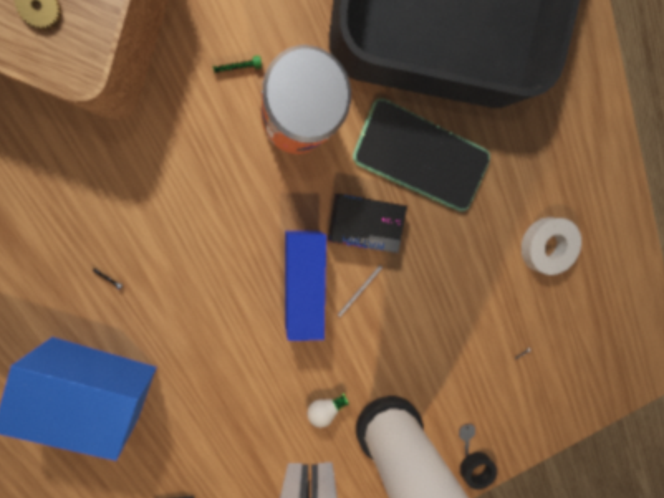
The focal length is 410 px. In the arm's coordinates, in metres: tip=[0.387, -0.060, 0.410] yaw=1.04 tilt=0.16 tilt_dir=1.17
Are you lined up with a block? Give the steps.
Block: pixel (305, 285)
Spot straight below the gripper: (275, 291)
Error right in the image: about 0.031 m
Error up in the image: about 0.016 m
Image right, in the arm's axes = (cos(yaw), sin(yaw)) = (cos(1.04), sin(1.04)) = (0.506, 0.862)
Image up, in the arm's axes = (-sin(yaw), cos(yaw)) = (-0.862, 0.506)
Move = error right * image right + error up * image up = 0.031 * (0.506, 0.862) + 0.016 * (-0.862, 0.506) = (0.002, 0.035) m
New position = tip + move = (0.387, -0.060) + (0.002, 0.035) = (0.389, -0.025) m
Length of the move = sqrt(0.002^2 + 0.035^2) = 0.035 m
Lined up (within 0.02 m)? 0.035 >= 0.02, so no
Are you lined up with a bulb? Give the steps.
Bulb: pixel (325, 411)
Spot straight below the gripper: (275, 291)
Error right in the image: about 0.054 m
Error up in the image: about -0.147 m
Image right, in the arm's axes = (cos(yaw), sin(yaw)) = (cos(1.04), sin(1.04)) = (0.506, 0.862)
Image up, in the arm's axes = (-sin(yaw), cos(yaw)) = (-0.862, 0.506)
Move = error right * image right + error up * image up = 0.054 * (0.506, 0.862) + (-0.147) * (-0.862, 0.506) = (0.154, -0.028) m
New position = tip + move = (0.387, -0.060) + (0.154, -0.028) = (0.541, -0.088) m
Length of the move = sqrt(0.154^2 + (-0.028)^2) = 0.157 m
Lined up (within 0.02 m)? 0.157 >= 0.02, so no
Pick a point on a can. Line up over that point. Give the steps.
Can: pixel (303, 98)
Spot straight below the gripper: (275, 291)
Error right in the image: about 0.026 m
Error up in the image: about 0.186 m
Image right, in the arm's axes = (cos(yaw), sin(yaw)) = (cos(1.04), sin(1.04)) = (0.506, 0.862)
Image up, in the arm's axes = (-sin(yaw), cos(yaw)) = (-0.862, 0.506)
Move = error right * image right + error up * image up = 0.026 * (0.506, 0.862) + 0.186 * (-0.862, 0.506) = (-0.147, 0.117) m
New position = tip + move = (0.387, -0.060) + (-0.147, 0.117) = (0.240, 0.057) m
Length of the move = sqrt((-0.147)^2 + 0.117^2) = 0.188 m
Lined up before moving (within 0.02 m)? 0.188 >= 0.02, so no
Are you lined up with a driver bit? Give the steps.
Driver bit: pixel (360, 292)
Spot straight below the gripper: (275, 291)
Error right in the image: about 0.102 m
Error up in the image: about -0.006 m
Image right, in the arm's axes = (cos(yaw), sin(yaw)) = (cos(1.04), sin(1.04)) = (0.506, 0.862)
Image up, in the arm's axes = (-sin(yaw), cos(yaw)) = (-0.862, 0.506)
Move = error right * image right + error up * image up = 0.102 * (0.506, 0.862) + (-0.006) * (-0.862, 0.506) = (0.057, 0.085) m
New position = tip + move = (0.387, -0.060) + (0.057, 0.085) = (0.444, 0.025) m
Length of the move = sqrt(0.057^2 + 0.085^2) = 0.102 m
Lined up (within 0.02 m)? 0.102 >= 0.02, so no
